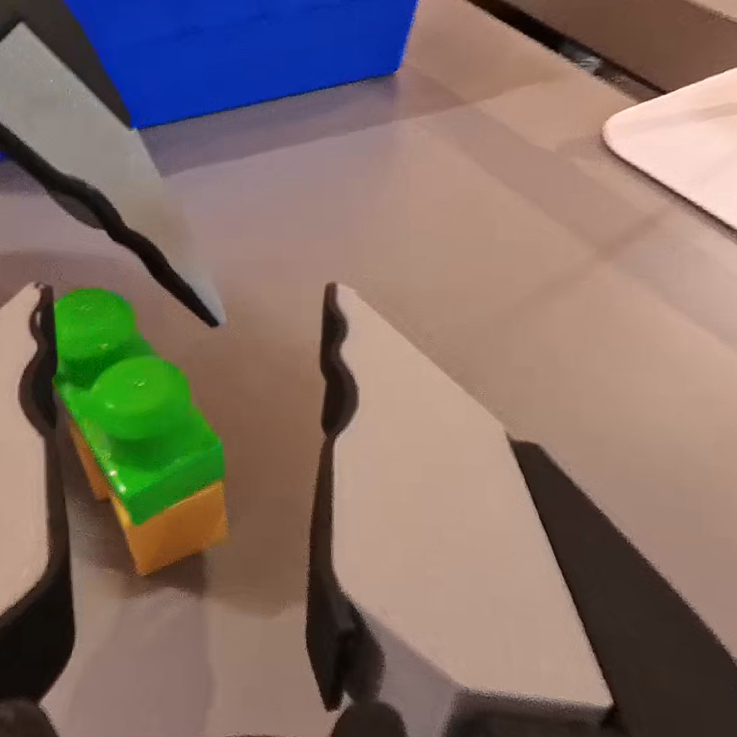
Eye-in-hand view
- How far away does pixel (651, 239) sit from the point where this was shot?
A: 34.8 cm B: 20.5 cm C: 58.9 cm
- A
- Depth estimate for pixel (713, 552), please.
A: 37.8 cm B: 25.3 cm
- B
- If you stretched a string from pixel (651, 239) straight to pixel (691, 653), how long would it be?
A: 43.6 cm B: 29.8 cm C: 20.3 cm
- B
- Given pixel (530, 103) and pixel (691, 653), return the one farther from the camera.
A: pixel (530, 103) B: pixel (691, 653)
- A
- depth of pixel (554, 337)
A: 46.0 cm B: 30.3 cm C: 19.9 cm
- B
